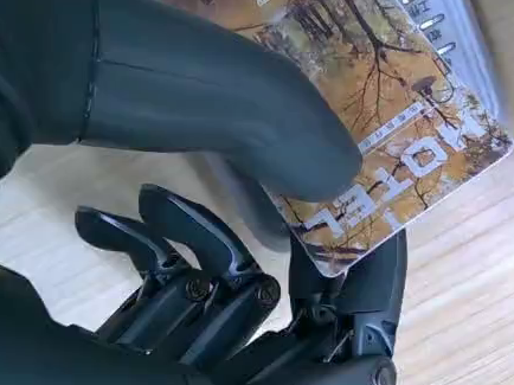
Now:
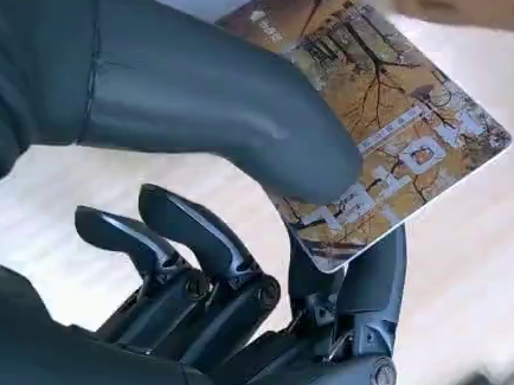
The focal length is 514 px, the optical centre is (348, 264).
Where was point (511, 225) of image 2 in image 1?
out of view
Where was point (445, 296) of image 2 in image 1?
out of view
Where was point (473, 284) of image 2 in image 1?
out of view
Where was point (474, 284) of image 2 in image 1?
out of view
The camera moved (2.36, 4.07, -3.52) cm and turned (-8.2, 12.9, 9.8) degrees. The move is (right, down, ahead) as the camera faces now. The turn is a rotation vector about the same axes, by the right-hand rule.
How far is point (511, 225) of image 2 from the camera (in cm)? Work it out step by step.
Same point in image 1: out of view, so can't triangulate
Depth by eye ≈ 33.1 cm
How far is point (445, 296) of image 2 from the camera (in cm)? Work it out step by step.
Same point in image 1: out of view, so can't triangulate
Depth by eye ≈ 33.5 cm
